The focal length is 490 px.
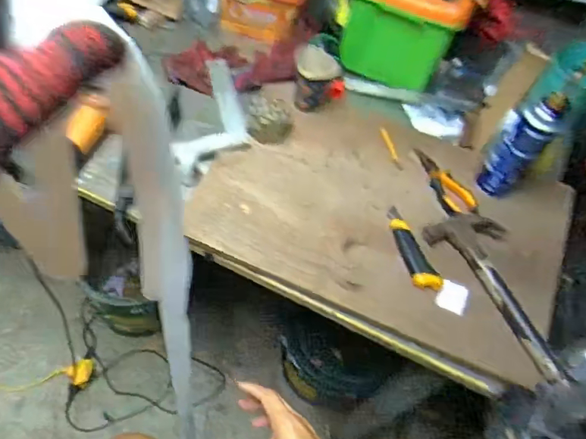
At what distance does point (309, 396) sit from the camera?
52.63 inches

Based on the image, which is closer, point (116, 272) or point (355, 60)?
point (355, 60)

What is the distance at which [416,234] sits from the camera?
853 millimetres

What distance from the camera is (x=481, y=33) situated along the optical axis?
1162mm

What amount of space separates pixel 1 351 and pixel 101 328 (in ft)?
0.956

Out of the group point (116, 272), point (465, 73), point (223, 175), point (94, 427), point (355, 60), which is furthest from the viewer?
point (116, 272)

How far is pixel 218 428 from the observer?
1.356 meters

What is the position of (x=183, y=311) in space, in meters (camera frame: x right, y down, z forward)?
(-0.323, 0.271, 1.392)

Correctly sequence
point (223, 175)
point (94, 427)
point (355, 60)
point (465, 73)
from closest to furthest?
point (223, 175)
point (355, 60)
point (465, 73)
point (94, 427)

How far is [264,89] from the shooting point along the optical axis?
100.3 centimetres

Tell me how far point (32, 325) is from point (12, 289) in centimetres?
12.5

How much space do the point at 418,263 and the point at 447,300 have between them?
0.072 metres

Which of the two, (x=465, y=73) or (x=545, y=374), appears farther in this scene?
(x=465, y=73)

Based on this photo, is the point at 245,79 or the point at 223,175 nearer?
the point at 223,175

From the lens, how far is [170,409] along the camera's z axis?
1.362 m

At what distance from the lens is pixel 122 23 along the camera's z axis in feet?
3.463

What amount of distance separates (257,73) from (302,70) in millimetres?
175

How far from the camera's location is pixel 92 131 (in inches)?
33.94

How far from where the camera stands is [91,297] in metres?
1.399

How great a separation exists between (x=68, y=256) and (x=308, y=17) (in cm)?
90.9

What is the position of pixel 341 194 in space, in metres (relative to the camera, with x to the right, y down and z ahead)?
(0.083, -0.041, 0.922)

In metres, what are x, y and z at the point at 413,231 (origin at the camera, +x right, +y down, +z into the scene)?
(0.194, 0.025, 0.851)

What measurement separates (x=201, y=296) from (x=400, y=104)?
30.59 inches
